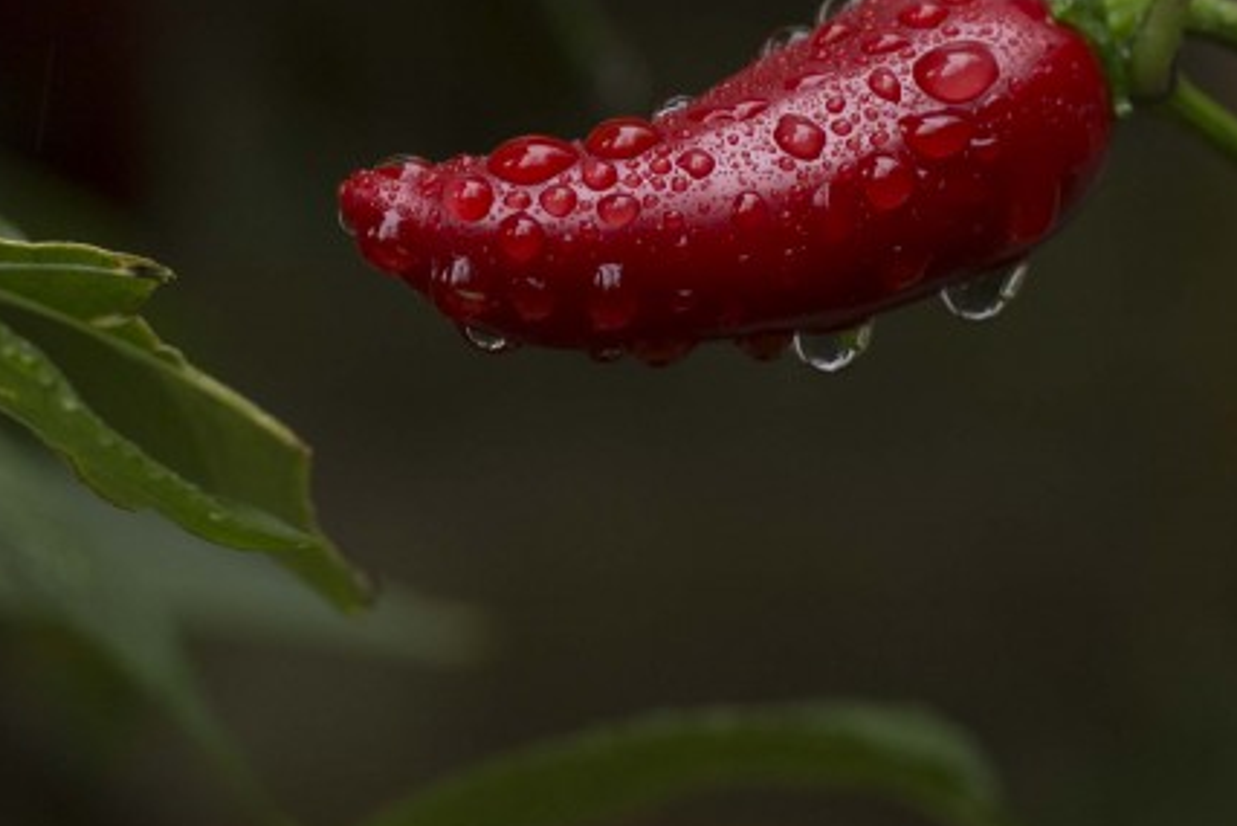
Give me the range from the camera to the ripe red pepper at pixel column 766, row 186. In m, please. 0.268m
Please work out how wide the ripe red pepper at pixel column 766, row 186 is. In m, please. 0.015m
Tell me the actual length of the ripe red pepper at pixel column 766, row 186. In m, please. 0.042m
